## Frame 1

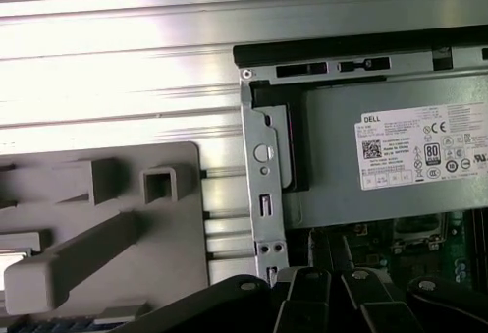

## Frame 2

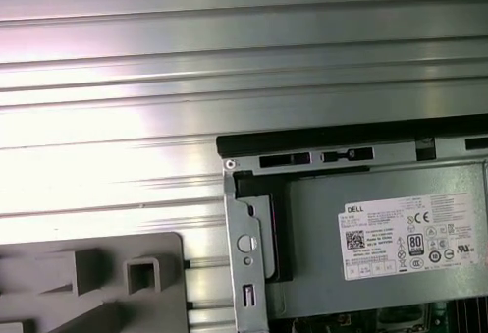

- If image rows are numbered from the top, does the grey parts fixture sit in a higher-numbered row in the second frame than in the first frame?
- yes
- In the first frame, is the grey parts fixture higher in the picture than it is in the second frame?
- yes
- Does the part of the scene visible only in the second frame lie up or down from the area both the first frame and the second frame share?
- up
